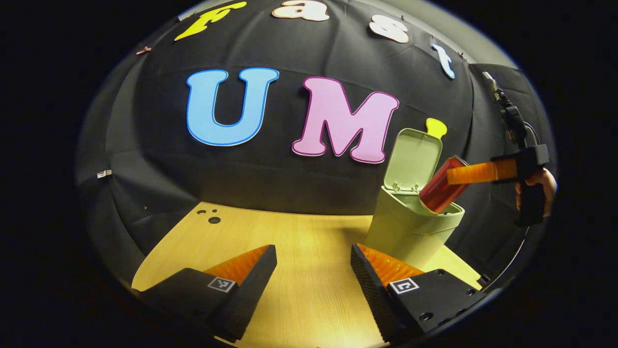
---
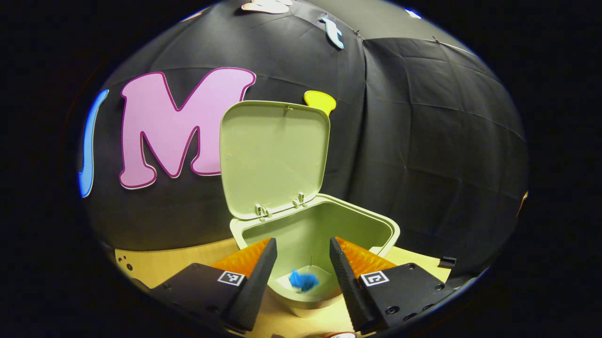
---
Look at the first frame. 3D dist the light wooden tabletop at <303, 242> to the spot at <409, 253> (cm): 35.1
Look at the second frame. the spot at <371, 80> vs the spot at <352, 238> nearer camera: spot at <352, 238>
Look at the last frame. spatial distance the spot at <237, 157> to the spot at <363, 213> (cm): 21.4
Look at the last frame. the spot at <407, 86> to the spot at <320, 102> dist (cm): 59.5
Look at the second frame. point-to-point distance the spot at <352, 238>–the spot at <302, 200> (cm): 12.7
